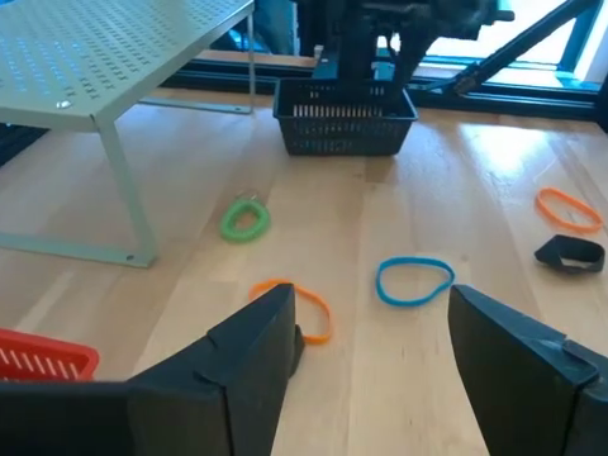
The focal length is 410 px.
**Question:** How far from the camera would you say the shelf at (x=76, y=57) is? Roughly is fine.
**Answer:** 31 centimeters.

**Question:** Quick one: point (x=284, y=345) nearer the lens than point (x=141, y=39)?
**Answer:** yes

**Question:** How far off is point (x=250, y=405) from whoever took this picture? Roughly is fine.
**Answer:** That's 7 centimeters.

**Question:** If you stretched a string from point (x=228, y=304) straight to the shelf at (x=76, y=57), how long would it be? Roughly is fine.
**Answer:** Looks like 21 centimeters.

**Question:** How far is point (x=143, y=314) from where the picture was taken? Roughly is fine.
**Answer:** I'd estimate 30 centimeters.

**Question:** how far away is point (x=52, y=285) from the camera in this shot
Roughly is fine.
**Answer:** It's roughly 32 centimeters from the lens.

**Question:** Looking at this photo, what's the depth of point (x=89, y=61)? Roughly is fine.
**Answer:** Point (x=89, y=61) sits about 31 centimeters away.

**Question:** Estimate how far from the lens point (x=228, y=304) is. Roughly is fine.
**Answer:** 31 centimeters.

